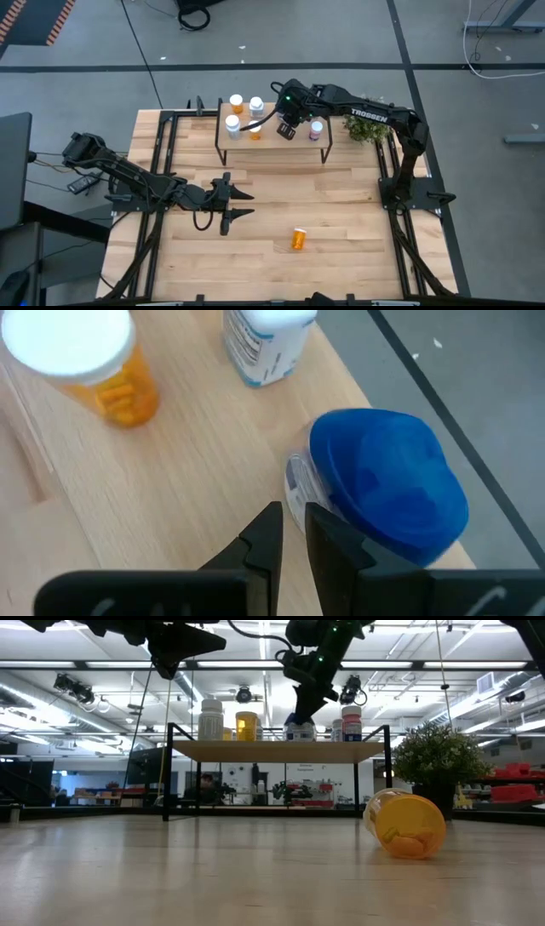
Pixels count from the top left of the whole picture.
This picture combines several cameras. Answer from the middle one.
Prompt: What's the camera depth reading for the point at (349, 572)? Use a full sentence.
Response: Relative to the camera, the point at (349, 572) sits at a depth of 0.064 m.

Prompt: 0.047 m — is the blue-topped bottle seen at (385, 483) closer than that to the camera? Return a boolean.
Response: false

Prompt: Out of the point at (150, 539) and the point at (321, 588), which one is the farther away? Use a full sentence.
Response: Of the point at (150, 539) and the point at (321, 588), the one farther from the camera is the point at (150, 539).

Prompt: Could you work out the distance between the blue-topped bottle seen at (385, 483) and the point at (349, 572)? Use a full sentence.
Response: The point at (349, 572) lies at a distance from the blue-topped bottle seen at (385, 483) of about 0.037 m.

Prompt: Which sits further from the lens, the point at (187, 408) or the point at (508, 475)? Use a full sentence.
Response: From the camera's viewpoint, the farther of the point at (508, 475) and the point at (187, 408) is the point at (508, 475).

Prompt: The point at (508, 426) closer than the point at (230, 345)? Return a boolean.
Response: false

